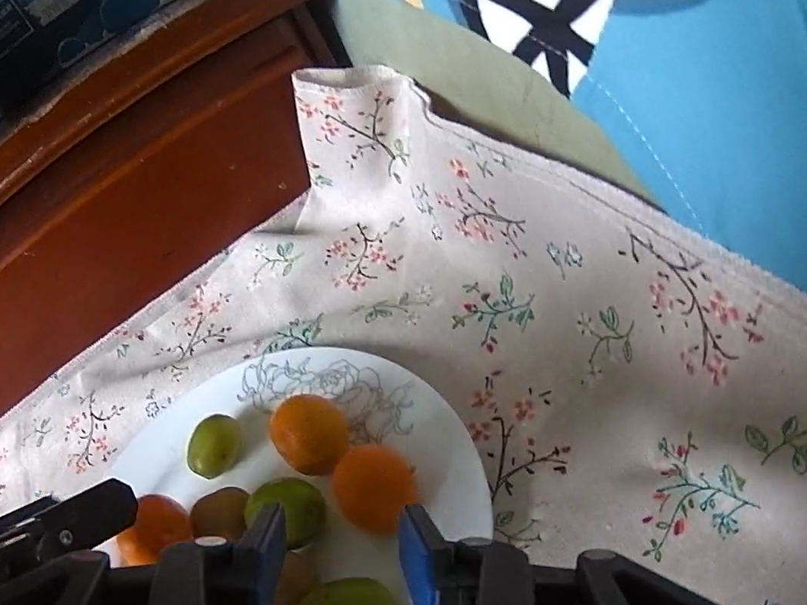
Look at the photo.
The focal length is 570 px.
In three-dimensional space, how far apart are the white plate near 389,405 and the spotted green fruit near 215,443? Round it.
Around 8 cm, point to point.
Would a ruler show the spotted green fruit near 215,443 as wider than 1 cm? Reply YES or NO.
YES.
